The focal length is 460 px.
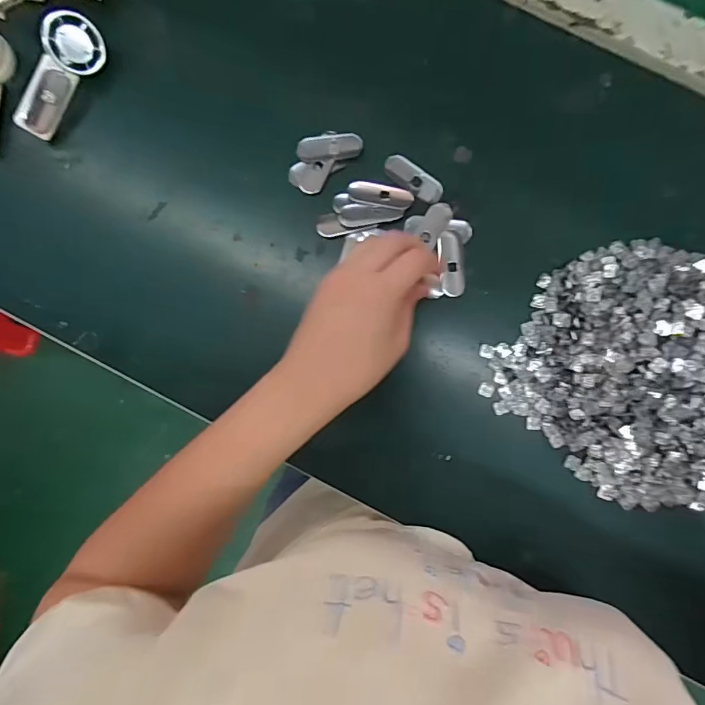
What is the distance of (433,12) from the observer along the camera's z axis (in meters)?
0.37

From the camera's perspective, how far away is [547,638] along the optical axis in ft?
0.73

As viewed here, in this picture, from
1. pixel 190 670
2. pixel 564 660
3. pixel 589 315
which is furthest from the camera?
pixel 589 315

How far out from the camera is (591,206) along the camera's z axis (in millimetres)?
346

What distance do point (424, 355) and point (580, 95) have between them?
230 millimetres

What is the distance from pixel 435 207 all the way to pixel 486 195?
0.04 m

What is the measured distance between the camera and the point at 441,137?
36.6cm

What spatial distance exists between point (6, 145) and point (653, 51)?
513 millimetres

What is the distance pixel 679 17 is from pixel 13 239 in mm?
540

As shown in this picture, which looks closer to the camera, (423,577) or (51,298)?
(423,577)

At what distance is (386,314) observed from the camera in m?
0.27

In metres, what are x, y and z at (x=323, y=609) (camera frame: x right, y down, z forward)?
(-0.013, 0.122, 0.214)

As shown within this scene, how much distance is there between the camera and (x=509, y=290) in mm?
357

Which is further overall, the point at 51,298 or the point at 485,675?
the point at 51,298

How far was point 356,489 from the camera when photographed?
0.35 m

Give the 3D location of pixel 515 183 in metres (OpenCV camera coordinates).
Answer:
(0.125, -0.128, 0.353)

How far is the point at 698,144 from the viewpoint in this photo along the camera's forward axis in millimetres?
340

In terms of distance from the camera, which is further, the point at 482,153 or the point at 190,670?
the point at 482,153

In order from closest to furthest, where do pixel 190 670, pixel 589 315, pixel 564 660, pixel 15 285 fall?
pixel 190 670 < pixel 564 660 < pixel 589 315 < pixel 15 285

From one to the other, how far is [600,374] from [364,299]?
200 millimetres

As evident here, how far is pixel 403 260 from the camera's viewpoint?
0.935 ft

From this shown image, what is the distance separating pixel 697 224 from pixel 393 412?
0.899 feet

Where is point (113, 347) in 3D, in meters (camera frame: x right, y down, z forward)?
(-0.195, -0.003, 0.386)
